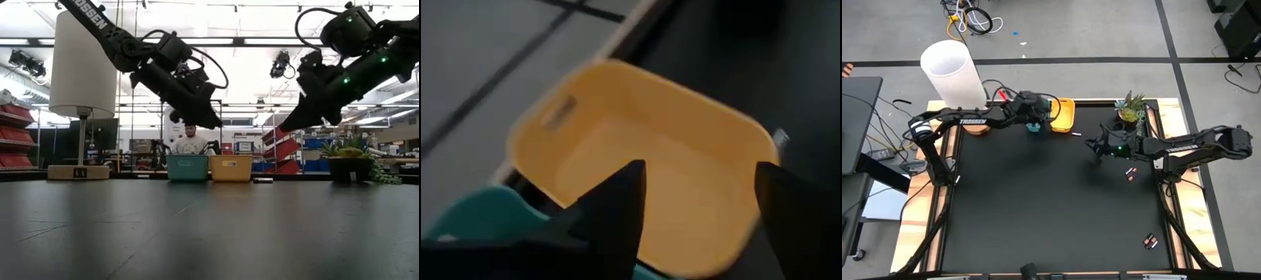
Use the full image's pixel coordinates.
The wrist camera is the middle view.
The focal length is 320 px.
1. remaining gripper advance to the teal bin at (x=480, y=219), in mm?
61 mm.
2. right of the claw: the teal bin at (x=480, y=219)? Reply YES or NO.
NO.
